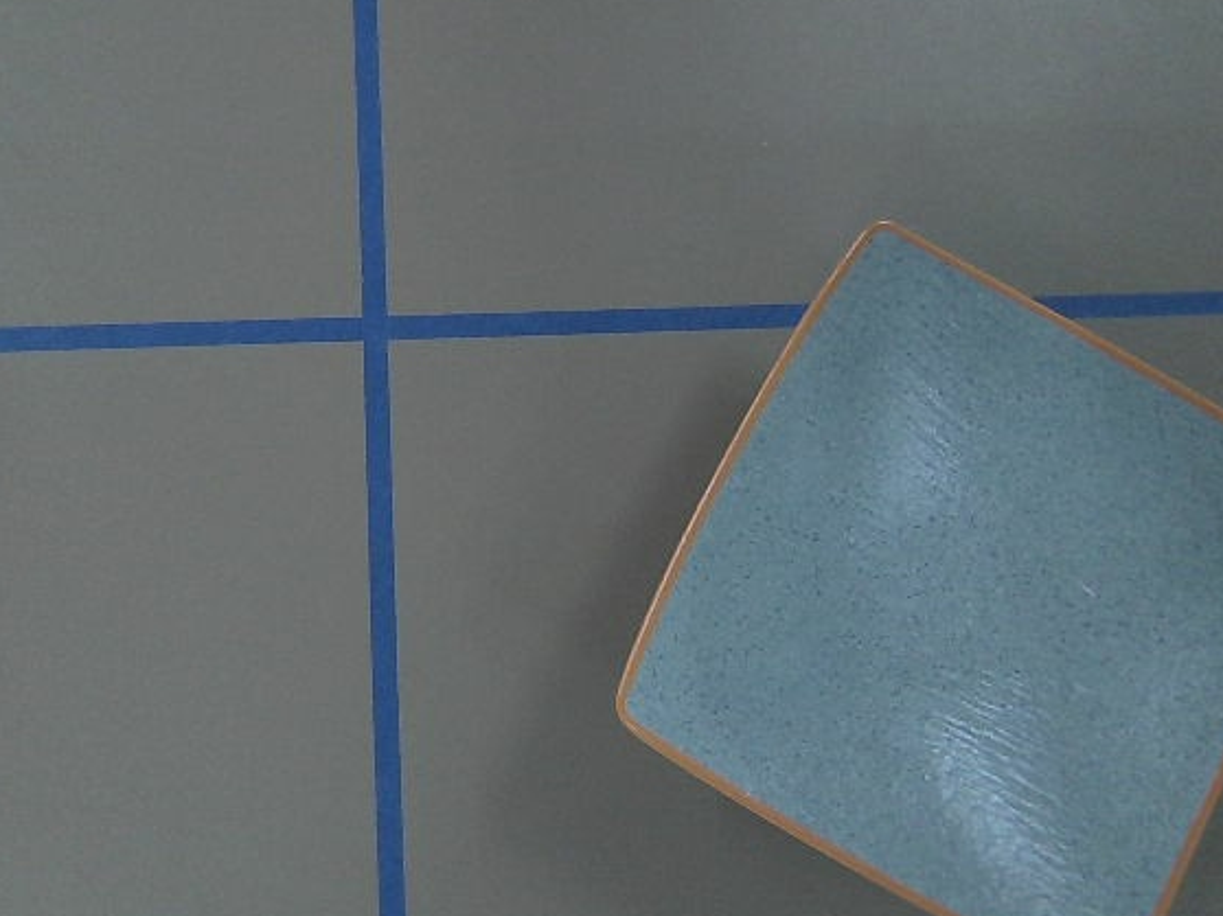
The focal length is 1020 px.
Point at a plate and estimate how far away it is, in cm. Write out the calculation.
Position in the image: (941, 636)
Edge pixels: (848, 864), (1130, 356)
Span in the image = sqrt((1130 - 848)^2 + (864 - 356)^2) = 581 px
Physical span: about 21.2 cm
Depth = focal length * physical span / span in the image = 1020 * 21.2 / 581 = 37.2 cm
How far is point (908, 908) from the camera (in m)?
0.411
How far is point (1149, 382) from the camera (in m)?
0.378
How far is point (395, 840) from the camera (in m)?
0.404
